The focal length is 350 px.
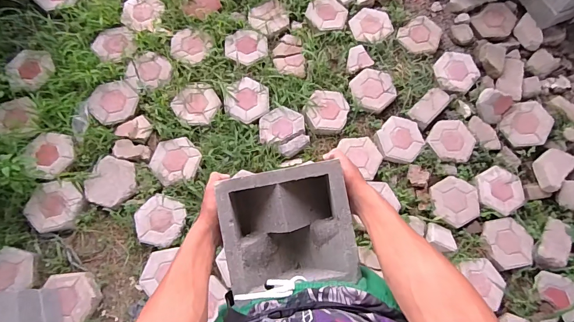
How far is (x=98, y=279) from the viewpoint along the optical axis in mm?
1345

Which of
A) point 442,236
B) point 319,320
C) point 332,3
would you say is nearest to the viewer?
point 319,320

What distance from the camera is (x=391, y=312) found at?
0.41 metres

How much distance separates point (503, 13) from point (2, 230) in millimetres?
2242

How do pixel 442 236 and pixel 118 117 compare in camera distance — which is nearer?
pixel 442 236

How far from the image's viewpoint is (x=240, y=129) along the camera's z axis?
59.72 inches

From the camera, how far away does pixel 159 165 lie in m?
1.46

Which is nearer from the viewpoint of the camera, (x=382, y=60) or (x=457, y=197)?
(x=457, y=197)

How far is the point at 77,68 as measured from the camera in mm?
1516

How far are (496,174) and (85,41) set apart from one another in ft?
6.09

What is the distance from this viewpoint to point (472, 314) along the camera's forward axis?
338 mm

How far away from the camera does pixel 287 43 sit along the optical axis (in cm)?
162.3

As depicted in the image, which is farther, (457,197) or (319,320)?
(457,197)

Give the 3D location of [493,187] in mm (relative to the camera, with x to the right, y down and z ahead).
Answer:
(869, 110, 1419)

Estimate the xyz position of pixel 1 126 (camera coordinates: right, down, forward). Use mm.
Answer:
(-1154, -139, 1505)

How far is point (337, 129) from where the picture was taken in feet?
4.96

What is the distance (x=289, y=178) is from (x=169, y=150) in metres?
1.06

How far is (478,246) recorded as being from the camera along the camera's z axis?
137.5cm

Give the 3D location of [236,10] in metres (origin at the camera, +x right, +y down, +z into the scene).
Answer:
(-0.229, -0.704, 1.657)

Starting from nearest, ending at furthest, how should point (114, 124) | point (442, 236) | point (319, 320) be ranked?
point (319, 320), point (442, 236), point (114, 124)

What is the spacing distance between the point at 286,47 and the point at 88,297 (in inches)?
50.05

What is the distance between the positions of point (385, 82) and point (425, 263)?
4.187 ft

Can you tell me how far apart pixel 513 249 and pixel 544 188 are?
29.2 centimetres
